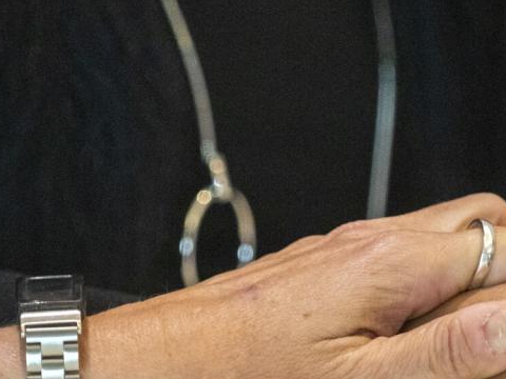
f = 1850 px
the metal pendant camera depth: 66 centimeters
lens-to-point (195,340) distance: 48 centimeters
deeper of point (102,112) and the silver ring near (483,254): Point (102,112)
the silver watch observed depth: 48 centimeters
